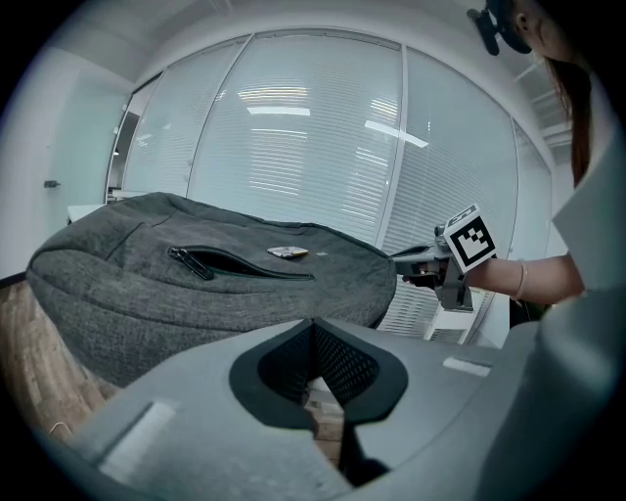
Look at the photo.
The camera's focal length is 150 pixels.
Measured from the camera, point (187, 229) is 17.5 cm away.
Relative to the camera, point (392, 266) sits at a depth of 21.5 cm.
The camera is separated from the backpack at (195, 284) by 9.5 cm.
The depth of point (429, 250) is 20.6 cm.
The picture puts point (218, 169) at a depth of 66.4 cm.
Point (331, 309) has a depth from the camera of 12.9 cm.
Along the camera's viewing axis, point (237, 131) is 61.9 cm out.
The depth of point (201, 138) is 62.9 cm.
